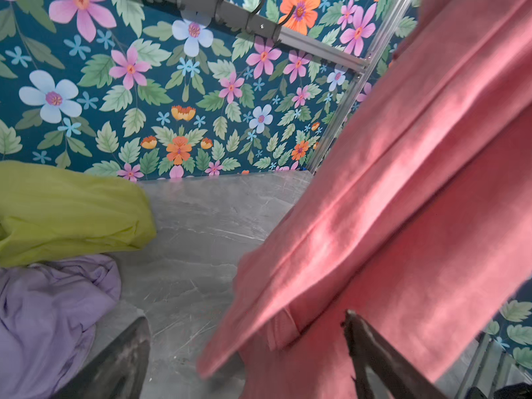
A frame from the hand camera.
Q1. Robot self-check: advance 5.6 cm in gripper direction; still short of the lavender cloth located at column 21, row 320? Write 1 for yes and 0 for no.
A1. 1

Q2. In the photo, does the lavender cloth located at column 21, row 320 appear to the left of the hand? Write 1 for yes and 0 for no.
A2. 1

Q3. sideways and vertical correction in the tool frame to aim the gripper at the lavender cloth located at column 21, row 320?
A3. left: 28.2 cm, down: 15.8 cm

